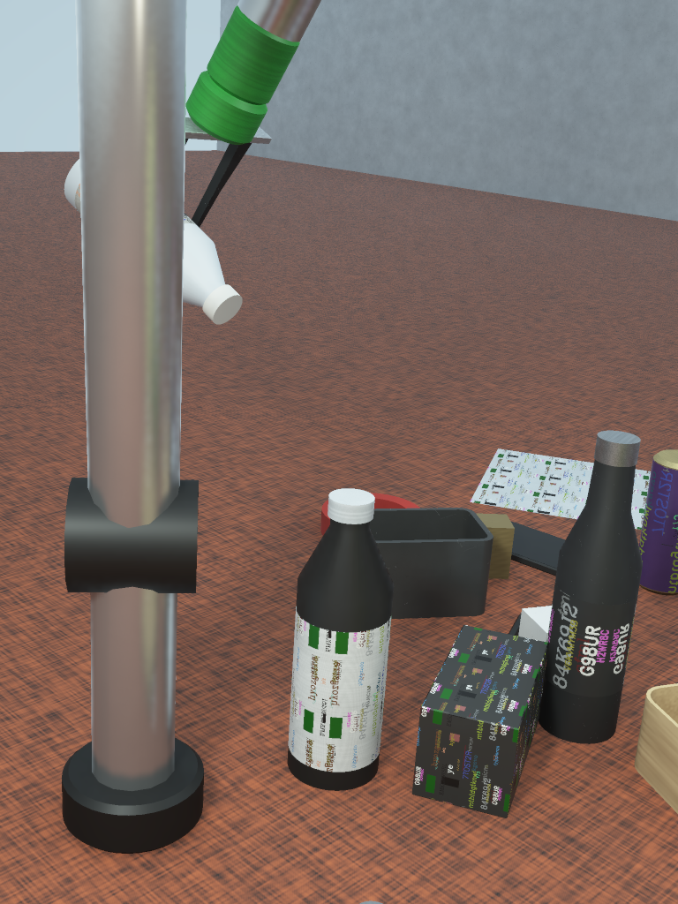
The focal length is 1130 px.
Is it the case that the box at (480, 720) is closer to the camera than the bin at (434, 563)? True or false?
True.

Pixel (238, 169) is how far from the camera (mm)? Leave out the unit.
4936

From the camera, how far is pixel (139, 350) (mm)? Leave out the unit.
593

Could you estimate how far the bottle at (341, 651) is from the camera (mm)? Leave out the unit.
736

